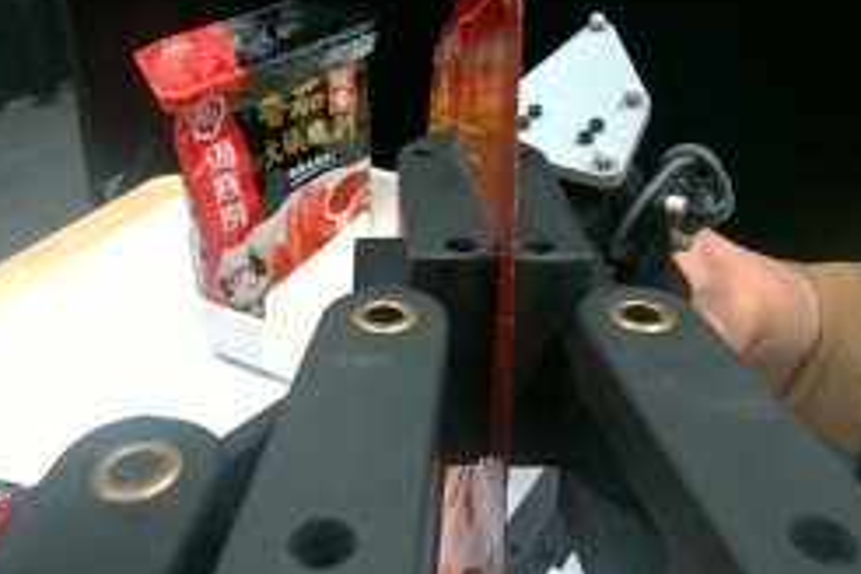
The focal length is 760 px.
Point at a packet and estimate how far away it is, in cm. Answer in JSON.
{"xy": [260, 78], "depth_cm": 43.4}
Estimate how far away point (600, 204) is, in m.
0.233
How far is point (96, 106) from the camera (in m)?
1.521
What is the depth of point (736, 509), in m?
0.051
